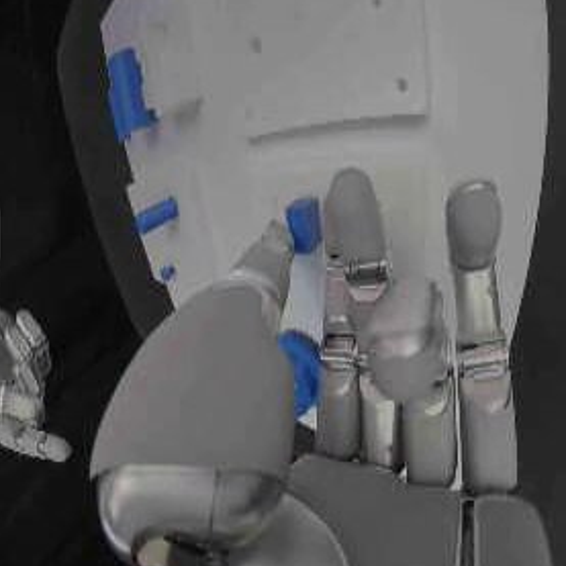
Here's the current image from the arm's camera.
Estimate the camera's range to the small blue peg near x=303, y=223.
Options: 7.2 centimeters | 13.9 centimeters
13.9 centimeters
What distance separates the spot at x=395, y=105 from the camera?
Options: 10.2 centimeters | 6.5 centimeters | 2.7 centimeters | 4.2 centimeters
10.2 centimeters
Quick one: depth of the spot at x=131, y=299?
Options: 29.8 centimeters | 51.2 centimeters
51.2 centimeters
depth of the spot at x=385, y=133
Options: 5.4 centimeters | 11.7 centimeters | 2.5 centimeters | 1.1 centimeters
11.7 centimeters
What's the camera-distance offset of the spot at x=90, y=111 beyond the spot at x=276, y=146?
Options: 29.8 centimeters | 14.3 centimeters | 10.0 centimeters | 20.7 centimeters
20.7 centimeters
